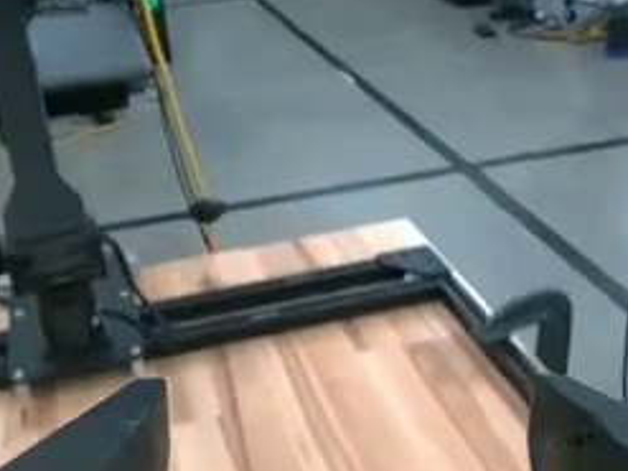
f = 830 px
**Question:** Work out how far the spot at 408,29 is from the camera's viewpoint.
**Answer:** 509.5 centimeters

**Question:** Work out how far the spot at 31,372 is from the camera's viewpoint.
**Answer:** 72.3 centimeters

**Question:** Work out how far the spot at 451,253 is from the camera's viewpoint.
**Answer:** 270.2 centimeters

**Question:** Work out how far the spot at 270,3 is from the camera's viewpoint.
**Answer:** 576.1 centimeters

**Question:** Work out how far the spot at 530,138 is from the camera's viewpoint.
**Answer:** 350.7 centimeters

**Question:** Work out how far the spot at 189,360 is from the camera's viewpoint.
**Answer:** 77.1 centimeters

